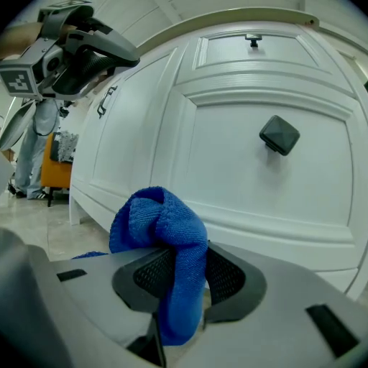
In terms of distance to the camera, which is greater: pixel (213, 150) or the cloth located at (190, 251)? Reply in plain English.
For pixel (213, 150) versus the cloth located at (190, 251), the deeper object is pixel (213, 150).
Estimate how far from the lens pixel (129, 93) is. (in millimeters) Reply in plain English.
The camera sees pixel (129, 93) at a depth of 230 millimeters.
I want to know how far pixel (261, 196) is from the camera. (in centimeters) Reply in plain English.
In this image, the depth of pixel (261, 196) is roughly 9.0 centimeters.
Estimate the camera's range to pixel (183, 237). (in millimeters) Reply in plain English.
The distance between the lens and pixel (183, 237) is 77 millimeters.
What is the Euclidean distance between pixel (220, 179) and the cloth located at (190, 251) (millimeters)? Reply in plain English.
Taking depth into account, pixel (220, 179) and the cloth located at (190, 251) are 75 millimeters apart.
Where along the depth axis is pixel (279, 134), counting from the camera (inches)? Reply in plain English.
Looking through the camera, pixel (279, 134) is about 2.7 inches away.
